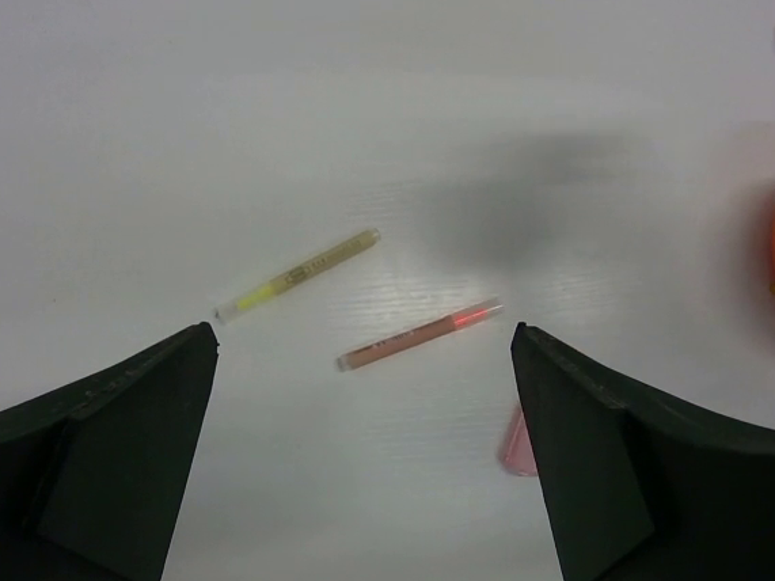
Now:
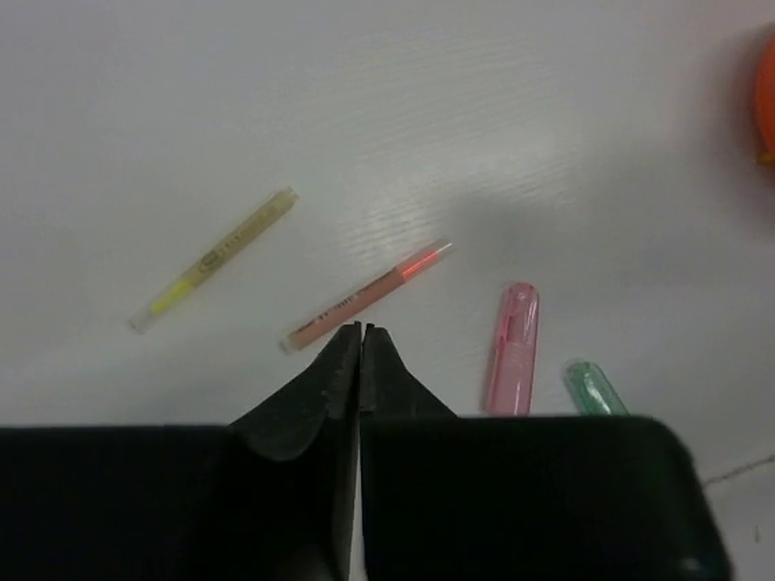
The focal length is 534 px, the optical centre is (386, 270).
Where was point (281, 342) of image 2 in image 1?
[339, 359]
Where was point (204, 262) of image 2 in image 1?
[291, 274]
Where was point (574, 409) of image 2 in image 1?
hidden
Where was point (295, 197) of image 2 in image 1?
[377, 238]
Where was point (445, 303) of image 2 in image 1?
[485, 355]
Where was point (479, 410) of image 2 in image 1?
[496, 459]
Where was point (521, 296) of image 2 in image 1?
hidden
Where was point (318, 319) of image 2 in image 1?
[375, 345]
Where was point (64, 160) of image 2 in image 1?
[195, 168]
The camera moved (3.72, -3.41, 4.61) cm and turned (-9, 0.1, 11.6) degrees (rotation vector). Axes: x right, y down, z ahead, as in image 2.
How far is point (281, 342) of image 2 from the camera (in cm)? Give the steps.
Match in image 1: (339, 359)
Lens distortion: small
Without the rotation = (339, 359) rotated by (9, -0.1, -11.6) degrees = (349, 282)
Disparity in x = 349 − 281 = 68 px
Pixels from centre = 349 − 386 = -37 px
Depth = (focal length × move right − pixels from centre × move ahead) / disparity = (534 × 3.72 − (-37) × 4.61) / 68 = (1986.48 − (-170.57)) / 68 = 2157.05 / 68 = 31.7 cm
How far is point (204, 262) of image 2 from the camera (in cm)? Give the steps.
Match in image 1: (291, 274)
Lens distortion: small
Without the rotation = (291, 274) rotated by (9, -0.1, -11.6) degrees = (283, 210)
Disparity in x = 283 − 204 = 79 px
Pixels from centre = 283 − 386 = -103 px
Depth = (focal length × move right − pixels from centre × move ahead) / disparity = (534 × 3.72 − (-103) × 4.61) / 79 = (1986.48 − (-474.83)) / 79 = 2461.31 / 79 = 31.2 cm
